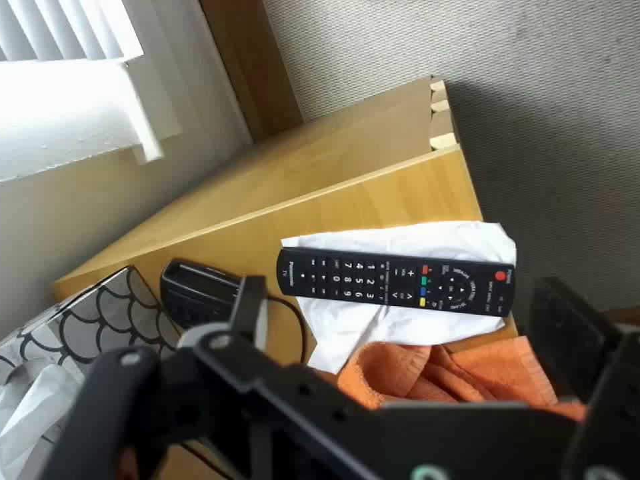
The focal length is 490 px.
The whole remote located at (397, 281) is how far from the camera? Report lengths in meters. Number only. 0.448
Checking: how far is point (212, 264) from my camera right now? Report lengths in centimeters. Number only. 51.1
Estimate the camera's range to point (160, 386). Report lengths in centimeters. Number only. 10.5
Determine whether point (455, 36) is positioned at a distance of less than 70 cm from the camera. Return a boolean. False
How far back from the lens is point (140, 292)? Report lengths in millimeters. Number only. 529
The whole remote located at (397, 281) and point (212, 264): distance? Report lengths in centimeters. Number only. 19.4
